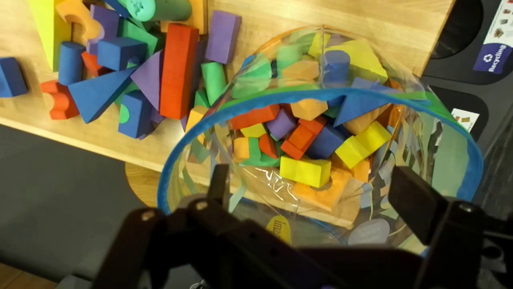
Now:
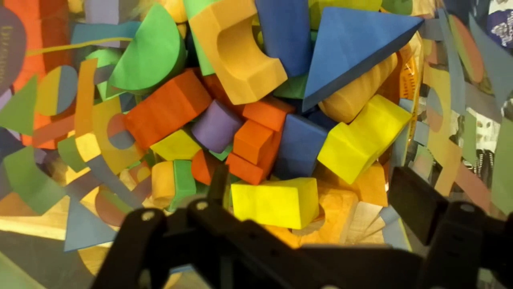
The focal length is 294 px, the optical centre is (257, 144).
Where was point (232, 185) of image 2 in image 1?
[282, 157]
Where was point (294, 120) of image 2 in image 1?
[327, 130]
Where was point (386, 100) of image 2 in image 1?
[379, 125]
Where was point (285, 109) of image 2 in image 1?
[323, 122]
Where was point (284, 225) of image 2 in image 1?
[309, 184]
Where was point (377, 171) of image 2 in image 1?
[366, 163]
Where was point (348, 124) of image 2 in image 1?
[355, 136]
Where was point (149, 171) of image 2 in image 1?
[232, 141]
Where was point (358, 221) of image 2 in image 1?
[349, 188]
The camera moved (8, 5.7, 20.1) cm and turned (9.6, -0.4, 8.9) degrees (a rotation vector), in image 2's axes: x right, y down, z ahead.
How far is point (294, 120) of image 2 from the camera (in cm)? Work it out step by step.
Same point in image 1: (327, 130)
Lens distortion: small
Corrected for the turn = (327, 130) rotated by (-9.6, 0.4, -8.9) degrees = (330, 168)
Parallax in y = 168 - 120 = 48 px
Pixels from centre = 168 - 144 = 24 px
Depth = (focal length * move down - pixels from centre * move ahead) / parallax = (294 * 5.7 - 24 * 20.1) / 48 = (1675.8 - 482.4) / 48 = 1193.4 / 48 = 24.9 cm
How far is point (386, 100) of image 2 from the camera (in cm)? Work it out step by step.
Same point in image 1: (379, 125)
Lens distortion: small
Corrected for the turn = (379, 125) rotated by (-9.6, 0.4, -8.9) degrees = (381, 155)
Parallax in y = 155 - 100 = 55 px
Pixels from centre = 155 - 144 = 11 px
Depth = (focal length * move down - pixels from centre * move ahead) / parallax = (294 * 5.7 - 11 * 20.1) / 55 = (1675.8 - 221.1) / 55 = 1454.7 / 55 = 26.4 cm
